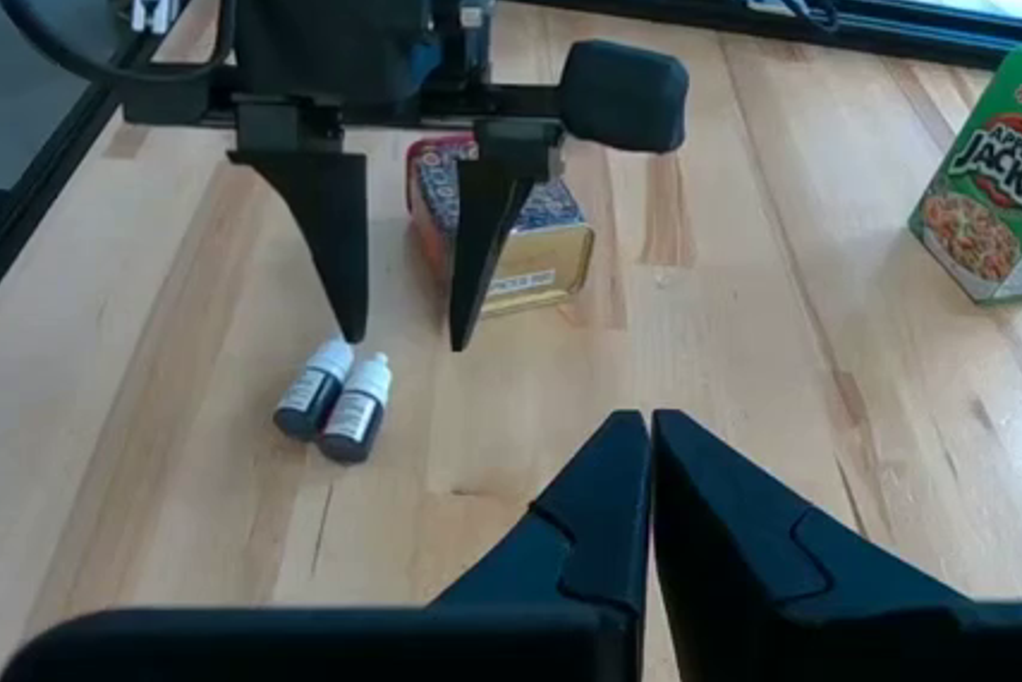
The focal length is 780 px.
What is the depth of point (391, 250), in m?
0.38
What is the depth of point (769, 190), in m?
0.47
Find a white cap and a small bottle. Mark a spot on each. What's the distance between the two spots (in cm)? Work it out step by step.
White cap: pixel (372, 374), depth ≈ 30.6 cm
Small bottle: pixel (345, 441), depth ≈ 28.6 cm
Difference in the image plane ≈ 2.4 cm
Depth difference = 30.6 - 28.6 = 2.0 cm
Total distance = √(difference in the image plane² + depth difference²) = √(2.4² + 2.0²) = 3.1 cm
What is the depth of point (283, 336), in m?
0.33
